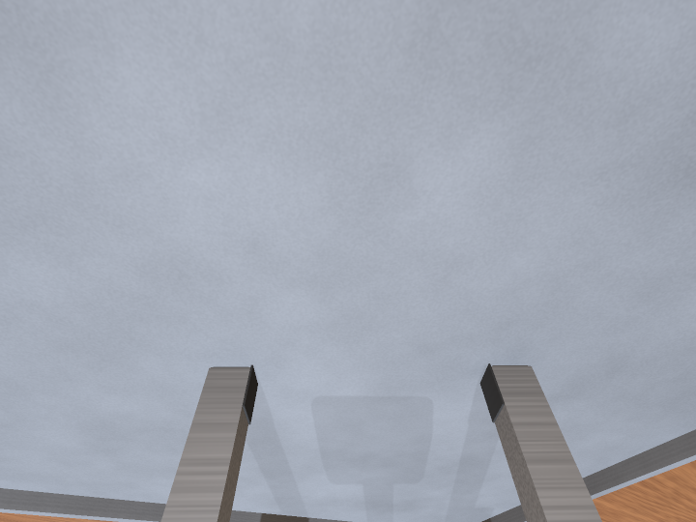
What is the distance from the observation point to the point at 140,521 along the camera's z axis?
0.199 metres

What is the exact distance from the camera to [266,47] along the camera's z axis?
2.38 inches

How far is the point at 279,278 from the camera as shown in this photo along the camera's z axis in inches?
3.74

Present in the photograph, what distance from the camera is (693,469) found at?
207mm

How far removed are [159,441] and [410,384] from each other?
0.108 m

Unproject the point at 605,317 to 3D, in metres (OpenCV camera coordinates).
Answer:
(0.076, 0.017, 0.110)

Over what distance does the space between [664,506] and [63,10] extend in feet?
1.266

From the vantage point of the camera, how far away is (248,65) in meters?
0.062

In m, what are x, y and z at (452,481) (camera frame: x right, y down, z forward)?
(0.056, 0.118, 0.198)

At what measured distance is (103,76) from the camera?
63 millimetres

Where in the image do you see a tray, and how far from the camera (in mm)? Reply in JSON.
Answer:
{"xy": [342, 246], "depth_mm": 89}

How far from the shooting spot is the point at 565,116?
0.070 metres

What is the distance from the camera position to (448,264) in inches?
3.68
